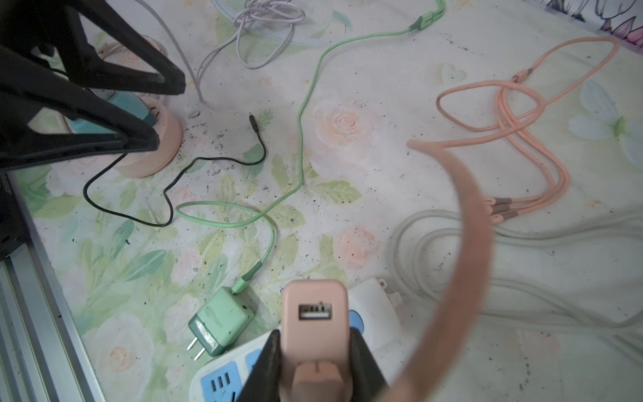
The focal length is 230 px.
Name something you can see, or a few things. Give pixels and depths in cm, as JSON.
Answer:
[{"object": "green charger", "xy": [222, 323], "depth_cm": 20.9}]

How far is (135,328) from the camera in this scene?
242 mm

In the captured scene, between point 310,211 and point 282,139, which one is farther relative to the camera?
point 282,139

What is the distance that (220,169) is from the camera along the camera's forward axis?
11.52 inches

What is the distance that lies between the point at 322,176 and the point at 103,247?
0.279m

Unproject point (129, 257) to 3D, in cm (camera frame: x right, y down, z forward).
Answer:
(-22.1, 5.0, 26.8)

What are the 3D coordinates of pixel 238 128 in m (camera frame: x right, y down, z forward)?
(-0.105, -0.108, 0.310)

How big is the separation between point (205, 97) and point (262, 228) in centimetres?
21.7

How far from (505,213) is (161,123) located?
41.4 cm

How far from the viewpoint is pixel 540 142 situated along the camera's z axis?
10.28 inches

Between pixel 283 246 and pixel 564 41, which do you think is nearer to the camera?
pixel 283 246

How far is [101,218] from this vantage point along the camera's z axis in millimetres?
288

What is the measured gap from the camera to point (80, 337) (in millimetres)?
245

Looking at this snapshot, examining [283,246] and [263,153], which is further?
[263,153]

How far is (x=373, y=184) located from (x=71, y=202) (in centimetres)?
39.6

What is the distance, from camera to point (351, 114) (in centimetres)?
29.8

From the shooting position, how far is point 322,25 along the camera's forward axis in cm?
35.6

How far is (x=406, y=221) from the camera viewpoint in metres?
0.243
